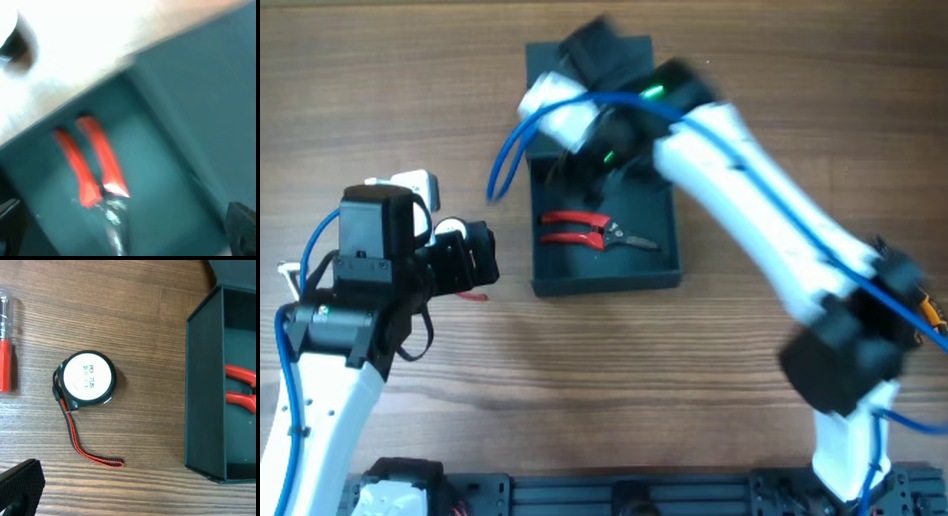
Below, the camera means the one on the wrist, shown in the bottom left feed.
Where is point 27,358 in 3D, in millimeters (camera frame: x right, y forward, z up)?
(-104, 254, 31)

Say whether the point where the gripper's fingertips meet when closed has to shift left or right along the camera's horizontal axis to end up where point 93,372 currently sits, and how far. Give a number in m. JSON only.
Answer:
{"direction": "left", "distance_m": 0.041}

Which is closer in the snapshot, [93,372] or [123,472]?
[93,372]

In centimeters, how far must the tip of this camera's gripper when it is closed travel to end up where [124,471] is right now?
16.5

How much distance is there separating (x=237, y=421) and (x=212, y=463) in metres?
0.10

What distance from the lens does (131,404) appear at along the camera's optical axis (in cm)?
26.1

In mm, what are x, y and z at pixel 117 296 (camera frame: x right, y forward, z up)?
(-11, 279, 109)

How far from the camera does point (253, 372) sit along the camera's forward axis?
10.49 inches

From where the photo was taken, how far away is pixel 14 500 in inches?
3.19

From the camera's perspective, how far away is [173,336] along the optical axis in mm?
280

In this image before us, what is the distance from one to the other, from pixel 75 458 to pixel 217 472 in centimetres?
14.1

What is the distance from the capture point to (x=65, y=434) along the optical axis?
0.813ft

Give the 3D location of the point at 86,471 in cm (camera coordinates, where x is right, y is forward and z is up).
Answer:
(-4.2, 24.5, -8.7)

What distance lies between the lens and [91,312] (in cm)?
27.1

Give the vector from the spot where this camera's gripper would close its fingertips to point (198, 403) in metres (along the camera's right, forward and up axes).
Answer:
(0.066, 0.144, 0.018)

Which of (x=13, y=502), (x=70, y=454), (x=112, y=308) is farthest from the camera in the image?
(x=112, y=308)

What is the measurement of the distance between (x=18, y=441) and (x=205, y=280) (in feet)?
0.97

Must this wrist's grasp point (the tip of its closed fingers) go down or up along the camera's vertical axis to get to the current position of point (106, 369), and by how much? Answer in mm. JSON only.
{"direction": "up", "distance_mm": 52}

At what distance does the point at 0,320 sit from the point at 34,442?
0.13 m

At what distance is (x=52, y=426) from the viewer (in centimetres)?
24.7

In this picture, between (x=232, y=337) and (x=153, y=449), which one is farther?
(x=232, y=337)

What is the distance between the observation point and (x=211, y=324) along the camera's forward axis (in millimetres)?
223

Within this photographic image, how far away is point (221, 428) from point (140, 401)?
0.324ft

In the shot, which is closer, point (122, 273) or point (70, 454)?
point (70, 454)

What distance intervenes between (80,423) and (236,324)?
0.733ft

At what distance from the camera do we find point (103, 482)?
0.805ft

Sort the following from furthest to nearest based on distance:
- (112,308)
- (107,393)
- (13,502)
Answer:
(112,308)
(107,393)
(13,502)
